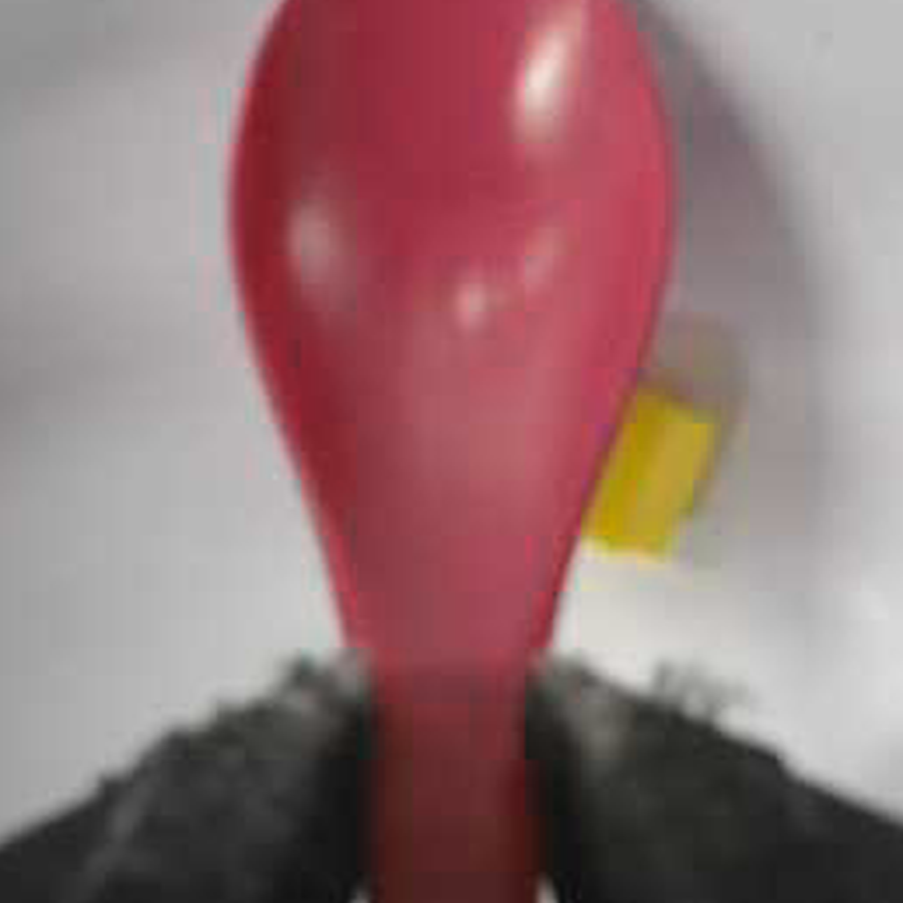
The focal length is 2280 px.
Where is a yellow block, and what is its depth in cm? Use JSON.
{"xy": [666, 442], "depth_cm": 22.1}
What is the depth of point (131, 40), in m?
0.212
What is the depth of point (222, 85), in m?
0.216
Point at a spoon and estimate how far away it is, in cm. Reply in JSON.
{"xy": [456, 134], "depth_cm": 19.0}
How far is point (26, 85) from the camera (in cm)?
21.0
